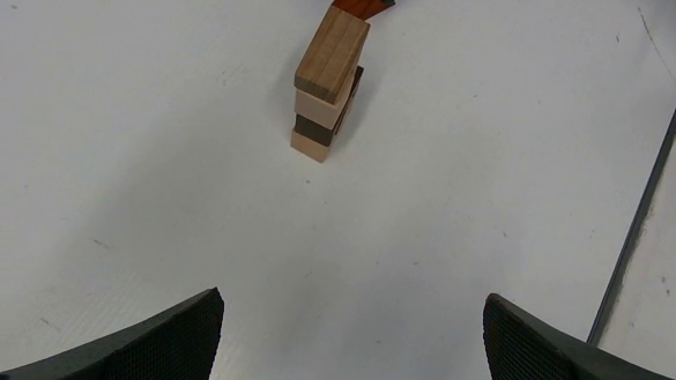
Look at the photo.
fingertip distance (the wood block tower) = 188 millimeters
